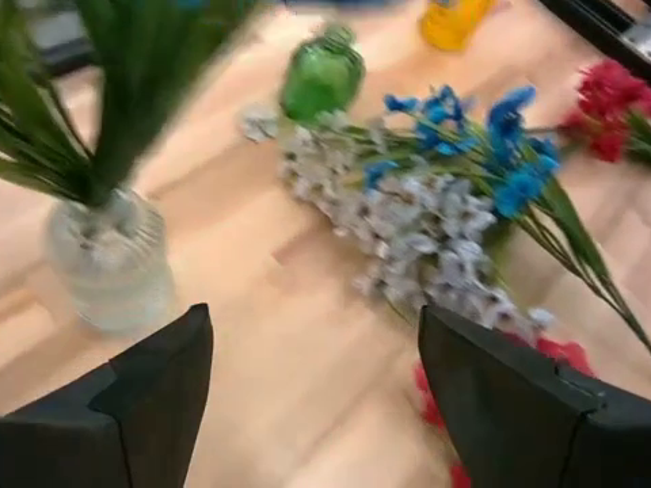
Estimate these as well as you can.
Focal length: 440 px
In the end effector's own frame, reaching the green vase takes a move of 2.9 cm to the right, 7.0 cm up and 29.7 cm forward.
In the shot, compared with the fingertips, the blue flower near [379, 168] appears higher.
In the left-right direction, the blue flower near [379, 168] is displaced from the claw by 7.4 cm to the right.
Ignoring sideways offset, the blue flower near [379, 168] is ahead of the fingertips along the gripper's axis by 27.8 cm.
